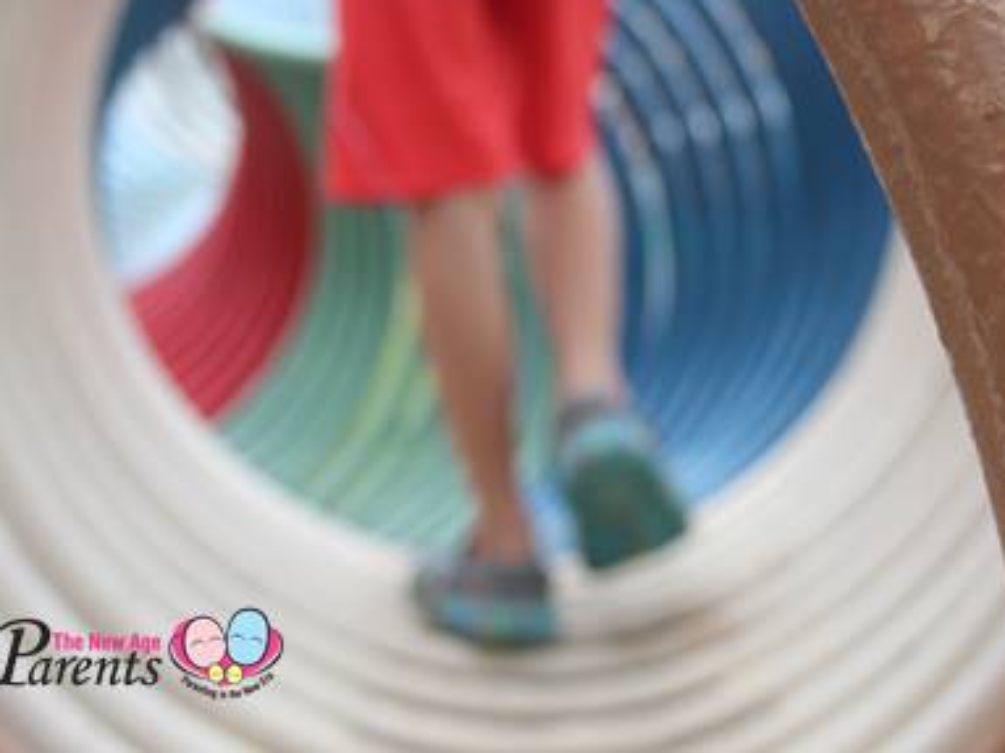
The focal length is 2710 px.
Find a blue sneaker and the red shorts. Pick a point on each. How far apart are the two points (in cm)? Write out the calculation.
Blue sneaker: pixel (615, 484), depth ≈ 215.7 cm
Red shorts: pixel (465, 48), depth ≈ 218.2 cm
Offset in the image plane ≈ 36.8 cm
Depth offset = 218.2 - 215.7 = 2.5 cm
Total distance = √(offset in the image plane² + depth offset²) = √(36.8² + 2.5²) = 36.9 cm
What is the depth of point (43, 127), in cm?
229.1
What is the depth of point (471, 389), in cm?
218.8
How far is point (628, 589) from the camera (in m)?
2.353
